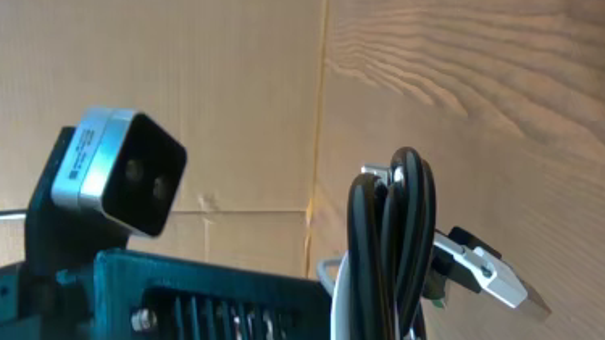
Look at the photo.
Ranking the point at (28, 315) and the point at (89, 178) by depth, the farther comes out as the point at (89, 178).
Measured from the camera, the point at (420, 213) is 10.5 centimeters away.
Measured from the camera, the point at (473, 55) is 36.5 centimeters away.
